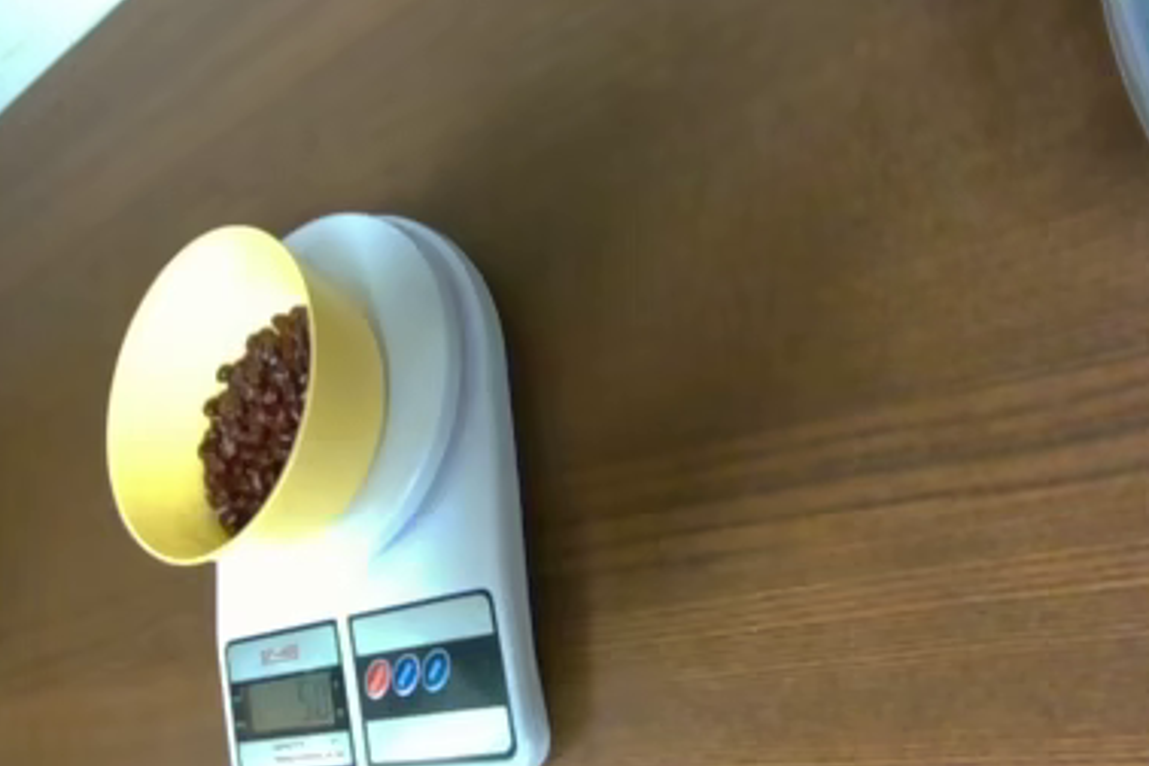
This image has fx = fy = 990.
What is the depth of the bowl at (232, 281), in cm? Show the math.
Real size: about 11.4 cm
Edges: (244, 226), (244, 551)
Size in pixels = 551 - 226 = 325 px
Depth = focal length * real size / size in pixels = 990 * 11.4 / 325 = 34.7 cm
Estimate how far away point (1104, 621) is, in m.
0.236
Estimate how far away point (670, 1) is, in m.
0.352
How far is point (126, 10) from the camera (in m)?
0.626
